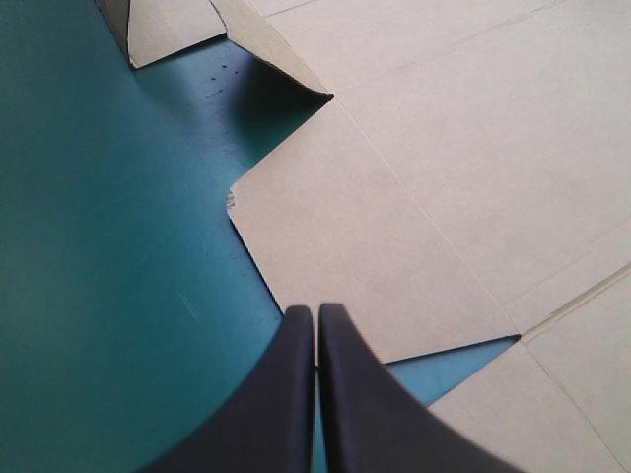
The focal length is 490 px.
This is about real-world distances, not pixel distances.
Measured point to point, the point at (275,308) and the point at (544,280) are 5.6 in apart.
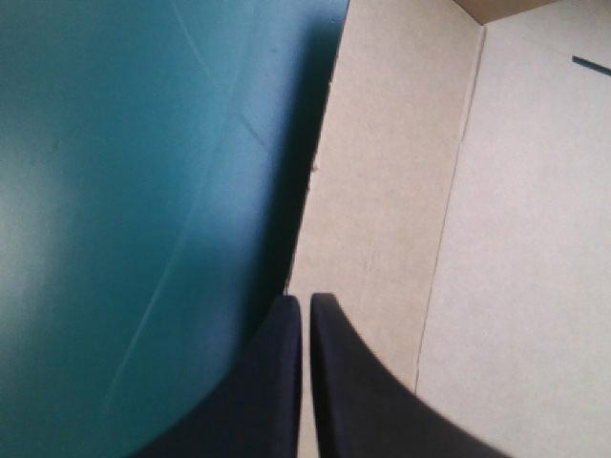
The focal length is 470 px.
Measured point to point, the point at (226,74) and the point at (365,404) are 7.1 in apart.
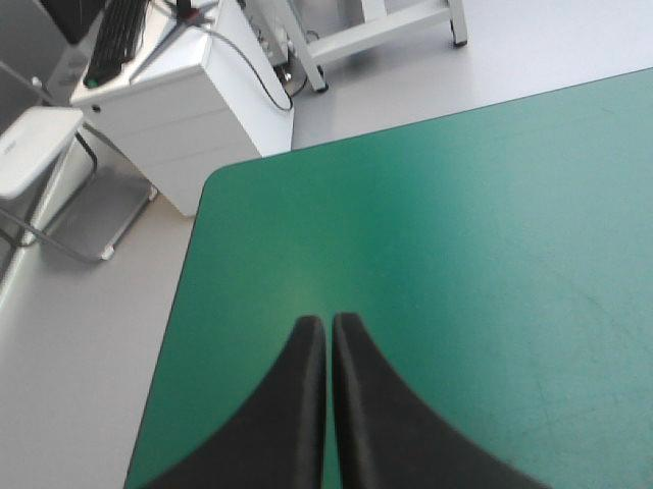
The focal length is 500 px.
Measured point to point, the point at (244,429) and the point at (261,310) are 16.9 in apart.
